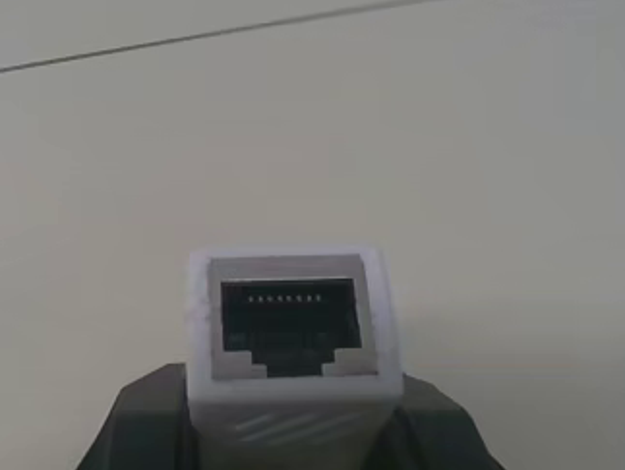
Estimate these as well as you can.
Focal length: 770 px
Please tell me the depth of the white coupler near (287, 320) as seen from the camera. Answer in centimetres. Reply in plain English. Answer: From the viewpoint of this photo, the white coupler near (287, 320) is 7.7cm away.
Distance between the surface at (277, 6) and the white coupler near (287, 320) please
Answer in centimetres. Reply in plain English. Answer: A string stretched from the surface at (277, 6) to the white coupler near (287, 320) would measure 11.5cm.
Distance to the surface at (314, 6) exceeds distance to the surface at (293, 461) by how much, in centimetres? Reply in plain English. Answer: The depth gap between the surface at (293, 461) and the farther surface at (314, 6) is 9.2cm.
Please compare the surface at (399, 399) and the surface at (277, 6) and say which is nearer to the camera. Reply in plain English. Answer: Of the surface at (399, 399) and the surface at (277, 6), the lower depth value goes to the surface at (399, 399).
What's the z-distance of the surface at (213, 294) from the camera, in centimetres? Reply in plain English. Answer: The distance from the camera to the surface at (213, 294) is 7.8cm.
